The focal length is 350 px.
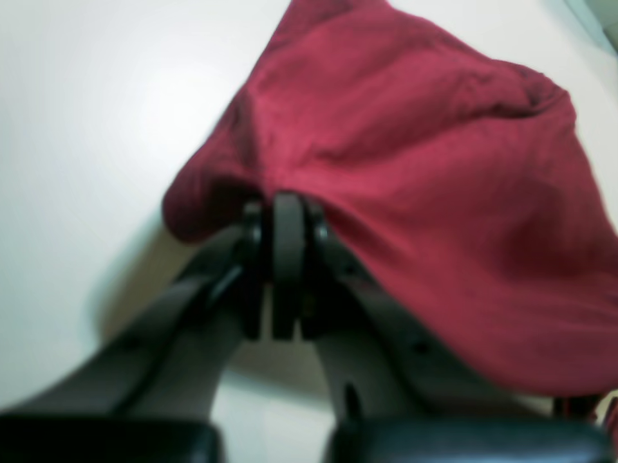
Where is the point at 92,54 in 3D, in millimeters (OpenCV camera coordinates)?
(-126, -103, 193)

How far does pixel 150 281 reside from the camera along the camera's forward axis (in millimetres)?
191

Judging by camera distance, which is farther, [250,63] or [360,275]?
[250,63]

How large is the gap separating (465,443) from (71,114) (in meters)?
0.225

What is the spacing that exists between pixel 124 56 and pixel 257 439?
0.247 m

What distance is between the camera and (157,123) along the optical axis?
20.7 centimetres

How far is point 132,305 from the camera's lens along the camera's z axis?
0.184 metres

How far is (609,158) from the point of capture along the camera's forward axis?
0.558 meters

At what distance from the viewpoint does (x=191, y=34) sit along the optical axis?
22.7 cm

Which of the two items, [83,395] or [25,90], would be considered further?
[25,90]

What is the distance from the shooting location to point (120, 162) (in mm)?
193

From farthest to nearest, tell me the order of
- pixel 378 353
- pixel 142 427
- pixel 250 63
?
1. pixel 250 63
2. pixel 378 353
3. pixel 142 427

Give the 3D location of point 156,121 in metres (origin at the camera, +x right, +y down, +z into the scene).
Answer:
(-0.093, -0.067, 0.206)

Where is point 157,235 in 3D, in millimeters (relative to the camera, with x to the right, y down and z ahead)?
(-89, 2, 197)

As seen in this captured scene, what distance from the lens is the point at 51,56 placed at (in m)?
0.182

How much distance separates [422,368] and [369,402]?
0.017 meters

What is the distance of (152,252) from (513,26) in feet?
1.647

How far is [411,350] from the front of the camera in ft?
0.207

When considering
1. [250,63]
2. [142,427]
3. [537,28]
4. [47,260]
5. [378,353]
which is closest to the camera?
[142,427]

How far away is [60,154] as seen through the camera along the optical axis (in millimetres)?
178

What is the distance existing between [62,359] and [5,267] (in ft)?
0.178

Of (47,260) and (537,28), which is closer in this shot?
(47,260)

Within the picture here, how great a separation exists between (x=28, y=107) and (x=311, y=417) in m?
0.249
